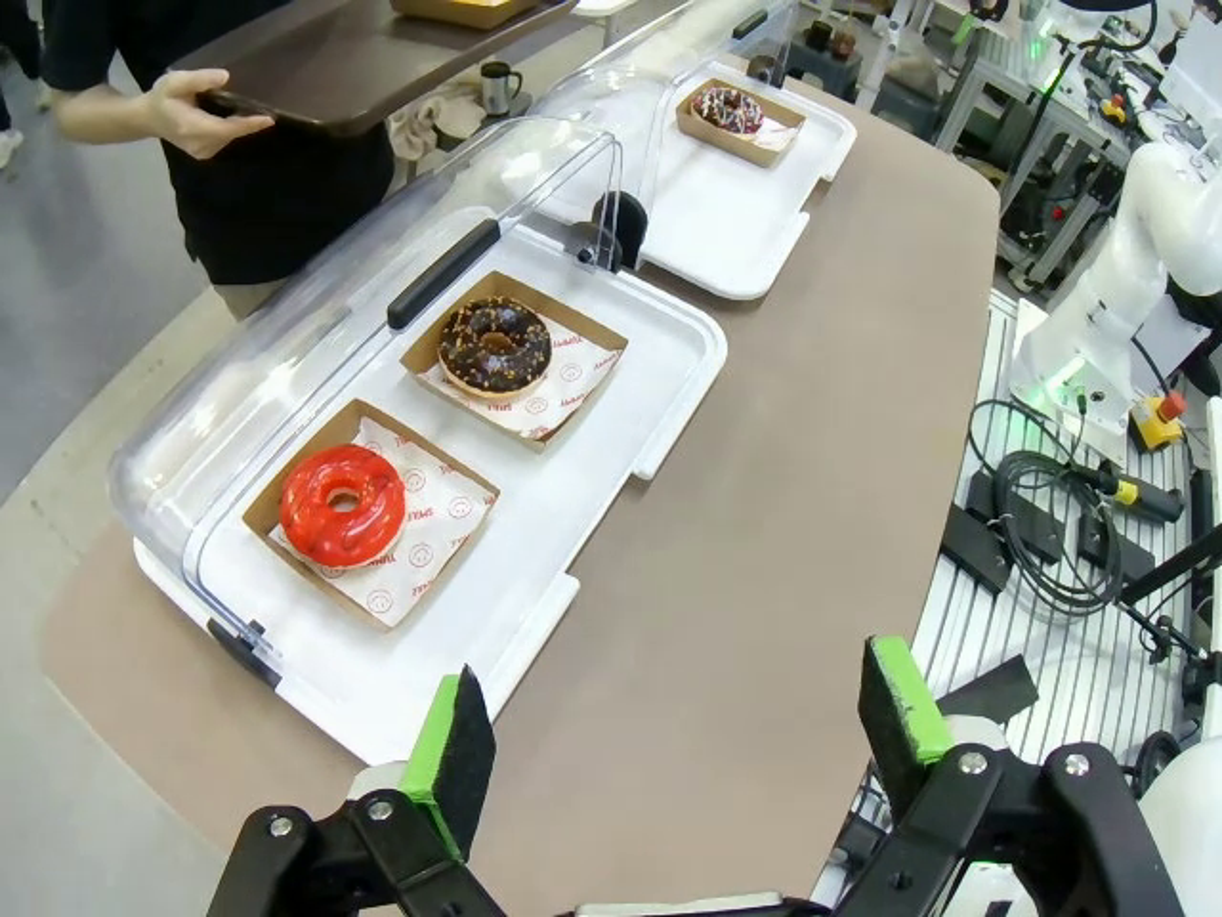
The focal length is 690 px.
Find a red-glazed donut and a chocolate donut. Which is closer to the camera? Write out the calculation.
Red-glazed donut: at (337, 535), depth: about 44.2 cm
Chocolate donut: at (493, 352), depth: about 54.5 cm
Compare the depths: 44.2 < 54.5
Answer: red-glazed donut
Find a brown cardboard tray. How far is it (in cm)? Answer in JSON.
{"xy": [417, 362], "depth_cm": 53.8}
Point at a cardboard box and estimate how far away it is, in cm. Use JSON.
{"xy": [694, 125], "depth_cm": 77.3}
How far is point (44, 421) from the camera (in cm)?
139.9
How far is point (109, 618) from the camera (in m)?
0.42
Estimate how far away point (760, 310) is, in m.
0.66
